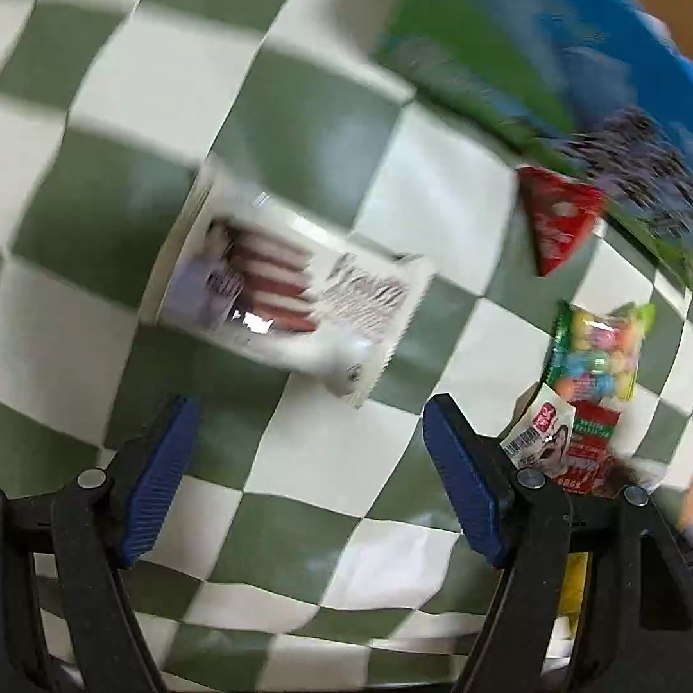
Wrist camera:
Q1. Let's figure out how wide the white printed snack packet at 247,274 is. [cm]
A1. roughly 6.2 centimeters

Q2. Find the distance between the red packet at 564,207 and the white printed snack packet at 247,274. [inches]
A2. I get 6.5 inches.

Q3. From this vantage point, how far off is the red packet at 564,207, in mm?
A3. Close to 173 millimeters.

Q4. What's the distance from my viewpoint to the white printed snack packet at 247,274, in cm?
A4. Around 15.6 centimeters.

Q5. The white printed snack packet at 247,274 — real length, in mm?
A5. It's 108 millimeters long.

